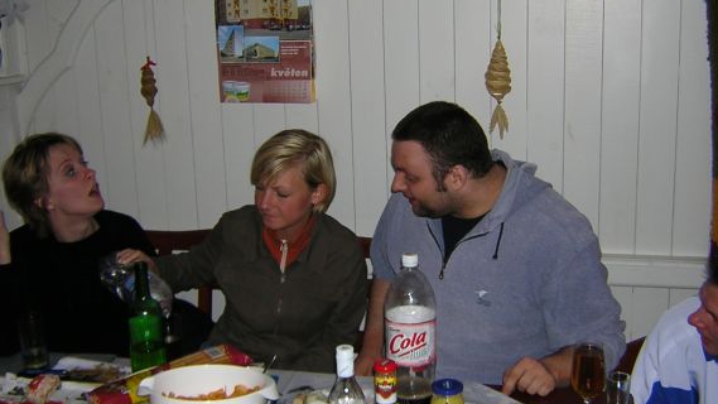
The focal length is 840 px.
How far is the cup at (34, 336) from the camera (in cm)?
204.1
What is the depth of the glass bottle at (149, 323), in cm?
187.6
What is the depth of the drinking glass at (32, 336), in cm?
204.1
